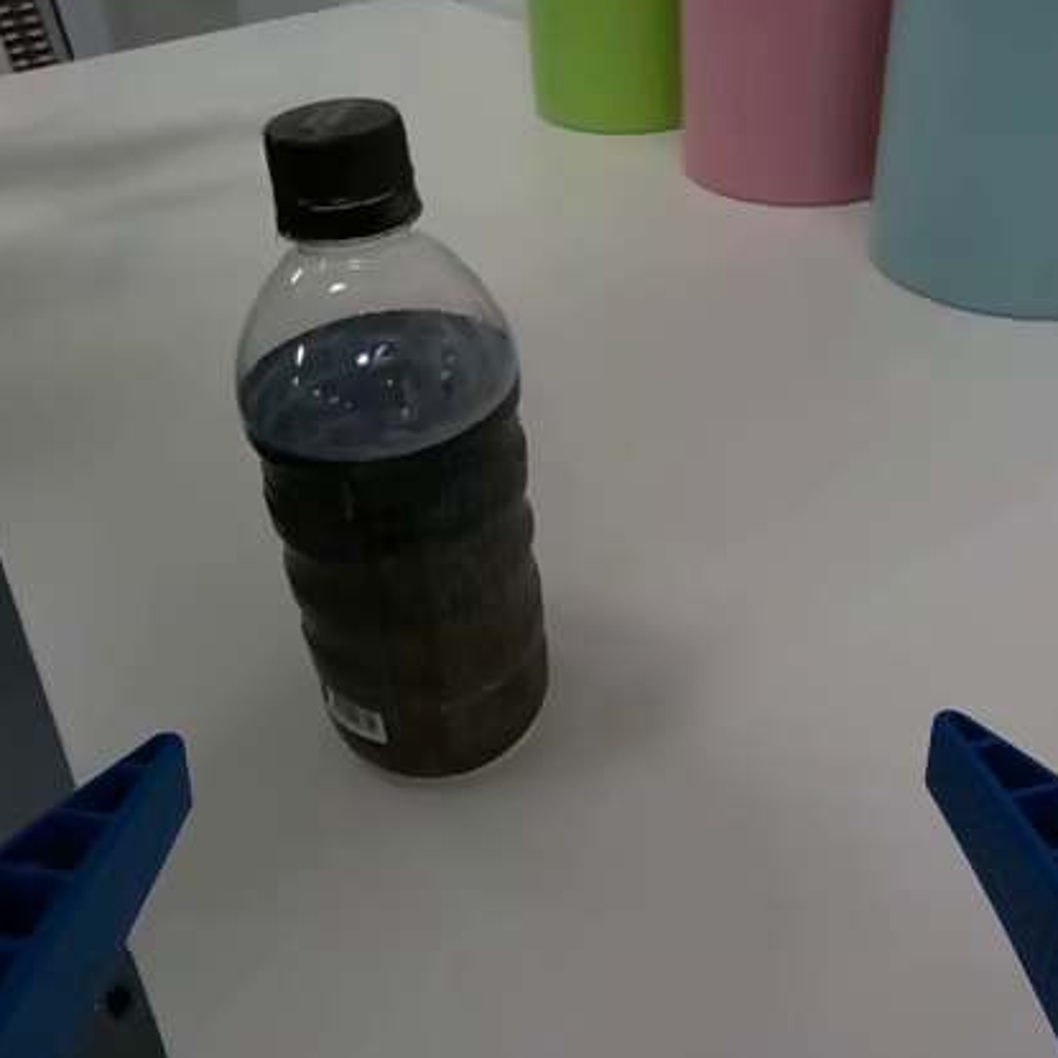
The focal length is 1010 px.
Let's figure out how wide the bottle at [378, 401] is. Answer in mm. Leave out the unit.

61

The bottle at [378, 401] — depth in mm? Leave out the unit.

221

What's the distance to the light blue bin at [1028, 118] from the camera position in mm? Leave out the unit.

434

